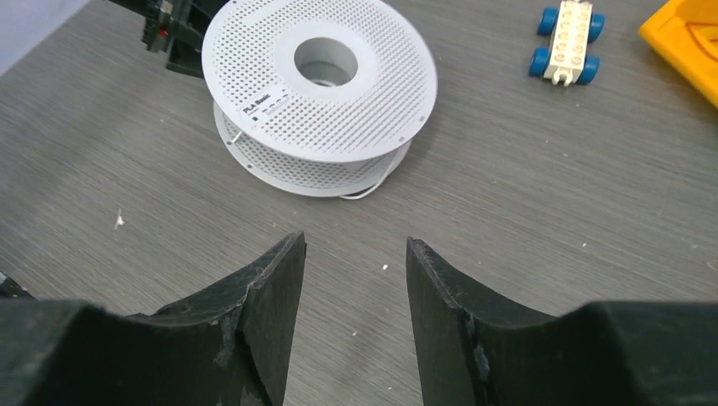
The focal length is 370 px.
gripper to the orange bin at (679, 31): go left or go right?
right

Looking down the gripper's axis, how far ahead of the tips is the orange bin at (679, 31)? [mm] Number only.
269

